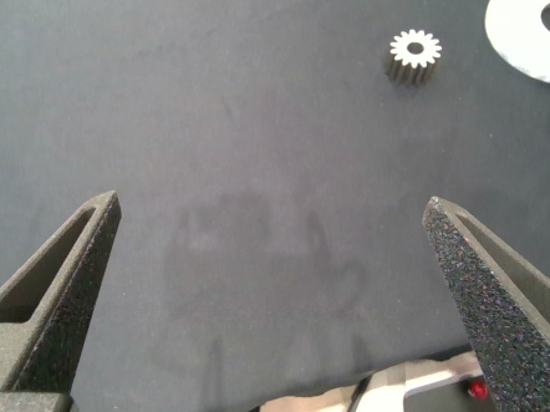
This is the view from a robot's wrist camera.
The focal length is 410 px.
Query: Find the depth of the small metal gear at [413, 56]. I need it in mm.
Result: 345 millimetres
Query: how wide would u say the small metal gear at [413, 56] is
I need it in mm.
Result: 38 millimetres
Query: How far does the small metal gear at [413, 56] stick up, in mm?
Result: 26 millimetres
